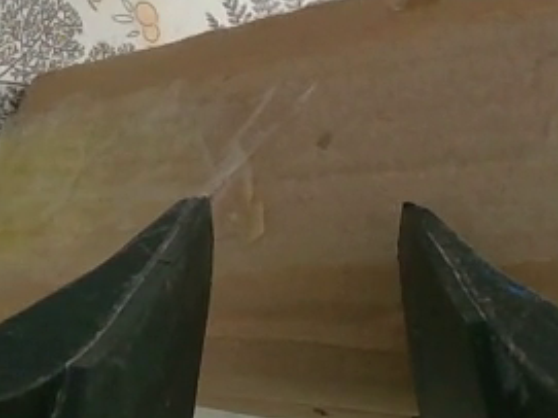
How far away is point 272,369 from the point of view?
0.533 feet

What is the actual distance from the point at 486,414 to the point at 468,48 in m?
0.095

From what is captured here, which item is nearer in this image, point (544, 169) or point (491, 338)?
point (491, 338)

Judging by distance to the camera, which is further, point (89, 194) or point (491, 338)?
point (89, 194)

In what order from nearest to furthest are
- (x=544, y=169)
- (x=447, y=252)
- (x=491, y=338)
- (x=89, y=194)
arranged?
(x=491, y=338), (x=447, y=252), (x=544, y=169), (x=89, y=194)

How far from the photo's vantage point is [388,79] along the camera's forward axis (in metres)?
0.165

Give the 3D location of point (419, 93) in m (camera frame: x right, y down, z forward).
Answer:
(0.028, -0.023, 0.158)

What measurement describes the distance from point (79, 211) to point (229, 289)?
2.46 inches

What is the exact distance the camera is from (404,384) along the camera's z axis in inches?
5.77

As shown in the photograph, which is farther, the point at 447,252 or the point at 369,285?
the point at 369,285

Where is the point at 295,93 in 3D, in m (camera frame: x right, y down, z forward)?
(0.004, -0.026, 0.180)

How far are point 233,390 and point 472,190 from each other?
0.064 meters

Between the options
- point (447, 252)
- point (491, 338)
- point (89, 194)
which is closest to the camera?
point (491, 338)

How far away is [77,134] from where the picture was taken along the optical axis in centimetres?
22.9

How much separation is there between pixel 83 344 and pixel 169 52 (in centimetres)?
14.5

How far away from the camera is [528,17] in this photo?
14.9cm

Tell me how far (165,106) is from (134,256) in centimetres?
9.9

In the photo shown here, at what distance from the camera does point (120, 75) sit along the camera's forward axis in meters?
0.230

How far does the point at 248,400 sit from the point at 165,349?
2.57 inches

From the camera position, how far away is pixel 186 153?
0.196 m

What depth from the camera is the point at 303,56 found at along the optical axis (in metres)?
0.183

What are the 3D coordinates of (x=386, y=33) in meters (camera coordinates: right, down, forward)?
(0.023, -0.038, 0.170)

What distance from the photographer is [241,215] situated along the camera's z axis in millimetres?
177
